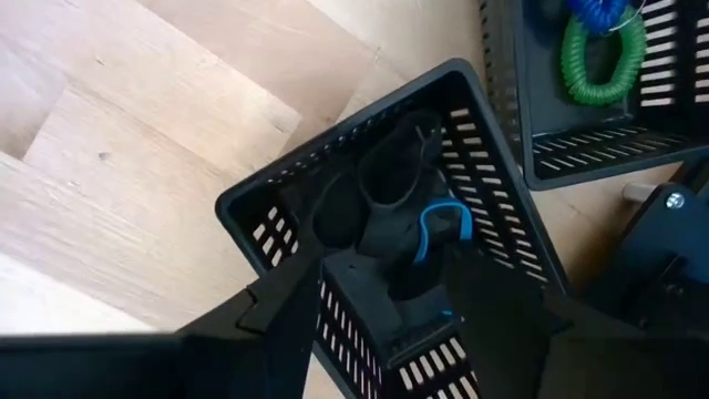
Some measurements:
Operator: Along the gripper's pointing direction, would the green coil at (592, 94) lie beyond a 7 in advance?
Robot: no
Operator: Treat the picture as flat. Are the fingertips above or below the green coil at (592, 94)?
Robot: below
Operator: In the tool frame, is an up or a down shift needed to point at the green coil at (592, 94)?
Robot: up
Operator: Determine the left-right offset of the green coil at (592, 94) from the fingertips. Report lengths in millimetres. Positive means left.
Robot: -117
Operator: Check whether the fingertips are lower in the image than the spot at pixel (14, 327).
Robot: no
